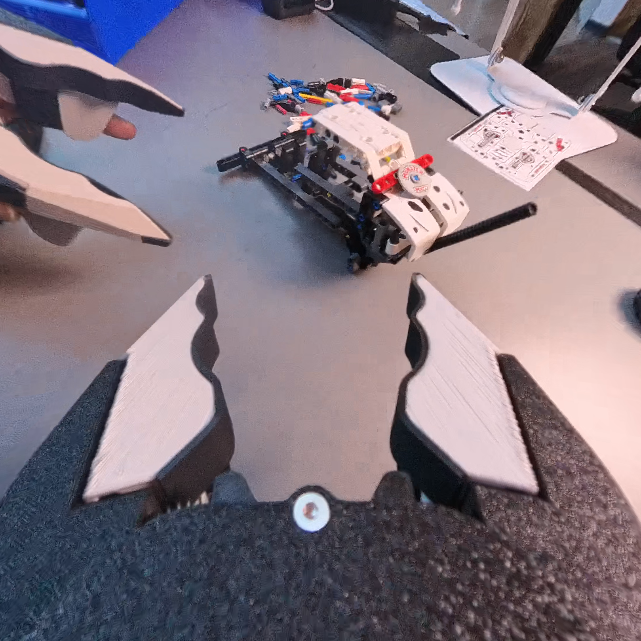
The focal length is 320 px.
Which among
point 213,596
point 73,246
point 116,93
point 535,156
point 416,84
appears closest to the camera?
point 213,596

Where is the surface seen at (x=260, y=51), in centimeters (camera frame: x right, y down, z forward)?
(-8.0, -35.8, 40.4)

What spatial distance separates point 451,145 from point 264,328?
31.2 centimetres

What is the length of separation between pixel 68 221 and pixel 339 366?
0.573 ft

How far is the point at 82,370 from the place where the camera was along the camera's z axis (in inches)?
7.64

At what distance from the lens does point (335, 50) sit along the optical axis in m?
0.43

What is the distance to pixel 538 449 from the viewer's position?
0.222ft

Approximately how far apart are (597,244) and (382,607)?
1.274 ft

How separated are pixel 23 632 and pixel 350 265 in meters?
0.23

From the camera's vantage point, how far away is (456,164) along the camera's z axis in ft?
1.13

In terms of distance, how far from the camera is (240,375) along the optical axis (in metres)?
0.21

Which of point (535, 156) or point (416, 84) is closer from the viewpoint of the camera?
point (535, 156)

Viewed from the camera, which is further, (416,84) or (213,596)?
(416,84)

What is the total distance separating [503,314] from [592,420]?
9.0cm

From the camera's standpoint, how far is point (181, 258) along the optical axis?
0.24 m

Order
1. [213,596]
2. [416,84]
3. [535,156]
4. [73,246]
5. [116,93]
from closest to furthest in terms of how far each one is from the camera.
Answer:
[213,596]
[116,93]
[73,246]
[535,156]
[416,84]

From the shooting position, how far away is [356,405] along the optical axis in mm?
208

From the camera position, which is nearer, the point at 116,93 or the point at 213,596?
the point at 213,596

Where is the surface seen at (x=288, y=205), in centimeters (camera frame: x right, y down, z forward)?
(-2.9, -10.5, 28.2)

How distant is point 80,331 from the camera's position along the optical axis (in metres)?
0.20

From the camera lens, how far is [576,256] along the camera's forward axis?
0.30 meters

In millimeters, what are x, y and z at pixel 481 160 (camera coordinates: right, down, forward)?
(179, -179, 351)

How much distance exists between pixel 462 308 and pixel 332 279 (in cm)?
10.5
